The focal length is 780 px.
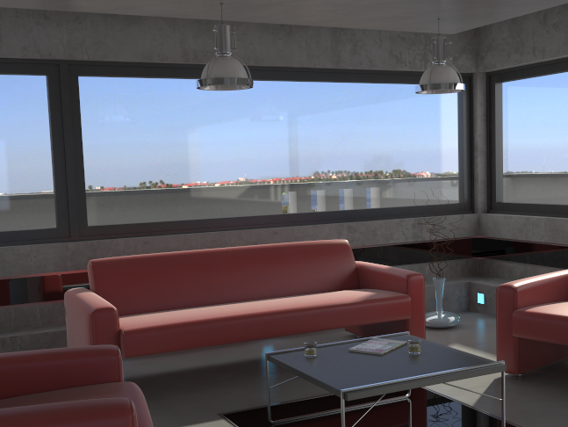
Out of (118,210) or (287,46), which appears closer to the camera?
(118,210)

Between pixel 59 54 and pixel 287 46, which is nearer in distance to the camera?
pixel 59 54

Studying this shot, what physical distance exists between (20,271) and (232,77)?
8.30 ft

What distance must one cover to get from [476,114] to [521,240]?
58.0 inches

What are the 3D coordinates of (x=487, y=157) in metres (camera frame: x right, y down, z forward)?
(2.19, -0.60, 8.31)

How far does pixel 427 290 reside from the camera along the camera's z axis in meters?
7.68

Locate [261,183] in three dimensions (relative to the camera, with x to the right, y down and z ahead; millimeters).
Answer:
(-214, -284, 7397)

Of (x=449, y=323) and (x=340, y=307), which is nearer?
(x=340, y=307)

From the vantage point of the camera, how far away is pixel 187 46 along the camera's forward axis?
690cm

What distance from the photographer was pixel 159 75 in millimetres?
6903

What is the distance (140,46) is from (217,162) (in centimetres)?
122

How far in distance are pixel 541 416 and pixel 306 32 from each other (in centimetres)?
426

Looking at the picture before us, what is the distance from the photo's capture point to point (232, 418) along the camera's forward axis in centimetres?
476

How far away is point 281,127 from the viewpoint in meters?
7.46

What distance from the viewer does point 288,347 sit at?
6.60 m

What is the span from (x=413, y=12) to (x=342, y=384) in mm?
3133

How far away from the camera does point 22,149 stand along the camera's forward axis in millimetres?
6502

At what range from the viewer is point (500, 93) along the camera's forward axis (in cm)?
819

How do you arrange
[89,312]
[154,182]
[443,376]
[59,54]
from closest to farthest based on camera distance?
1. [443,376]
2. [89,312]
3. [59,54]
4. [154,182]

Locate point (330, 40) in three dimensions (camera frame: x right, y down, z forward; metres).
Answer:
(0.45, -1.64, 7.48)

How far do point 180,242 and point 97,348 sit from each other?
3.12 metres

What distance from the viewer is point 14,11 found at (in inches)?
248

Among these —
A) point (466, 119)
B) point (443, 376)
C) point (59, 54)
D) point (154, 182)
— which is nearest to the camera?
point (443, 376)
